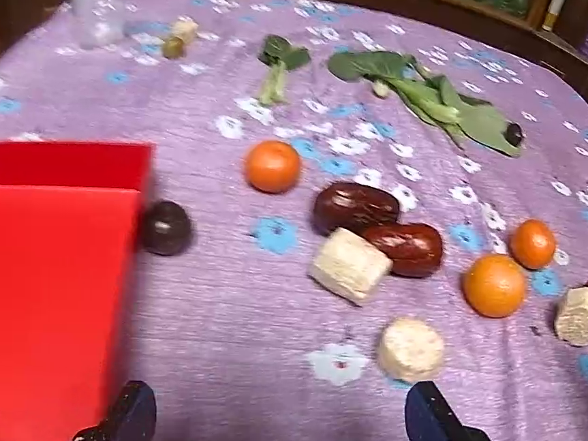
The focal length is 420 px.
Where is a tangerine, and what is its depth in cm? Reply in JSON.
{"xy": [273, 165], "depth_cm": 23.6}
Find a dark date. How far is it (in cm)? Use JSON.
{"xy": [345, 206], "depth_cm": 21.4}
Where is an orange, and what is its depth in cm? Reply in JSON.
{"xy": [492, 285], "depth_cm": 19.8}
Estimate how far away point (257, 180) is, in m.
0.240
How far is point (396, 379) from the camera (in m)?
0.181
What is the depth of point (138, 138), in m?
0.266
